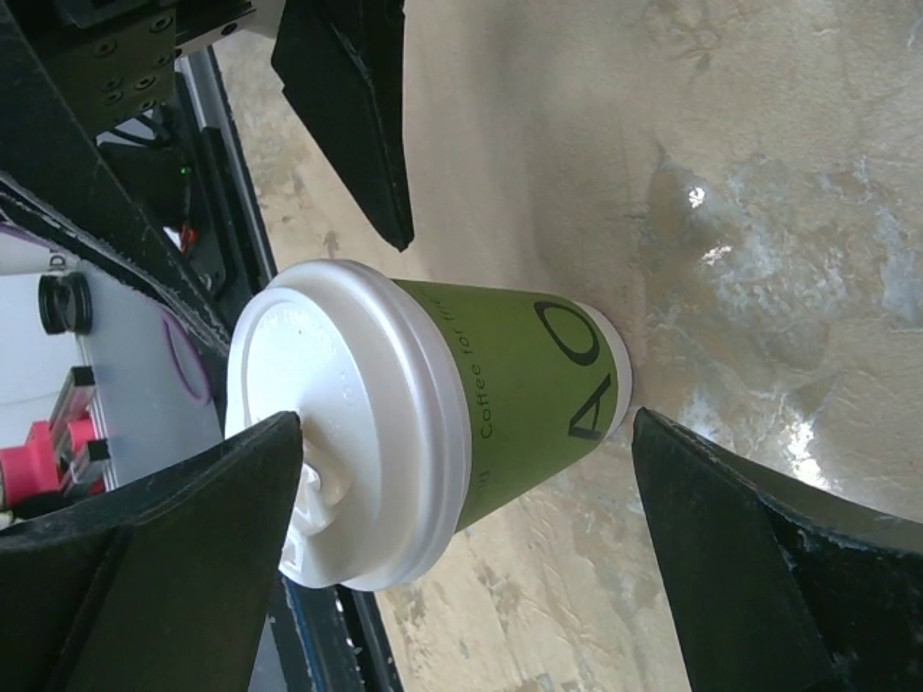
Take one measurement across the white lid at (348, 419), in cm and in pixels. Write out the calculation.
Physical span ≈ 8.3 cm
Edges: (289, 270), (412, 578)
Apparent span = √((412 − 289)² + (578 − 270)²) = 332 px
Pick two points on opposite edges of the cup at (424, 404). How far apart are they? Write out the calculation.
Physical span ≈ 7.9 cm
Edges: (395, 584), (444, 284)
Apparent span = √((444 − 395)² + (584 − 284)²) = 304 px
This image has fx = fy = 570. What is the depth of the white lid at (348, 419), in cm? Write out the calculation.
Depth = focal length × physical span / apparent span = 570 × 8.3 / 332 = 14.2 cm
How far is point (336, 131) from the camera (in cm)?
18.4
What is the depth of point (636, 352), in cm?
20.8
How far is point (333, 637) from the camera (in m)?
0.384
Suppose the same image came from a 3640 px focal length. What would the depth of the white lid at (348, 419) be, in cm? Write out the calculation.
Depth = focal length × physical span / apparent span = 3640 × 8.3 / 332 = 91.0 cm
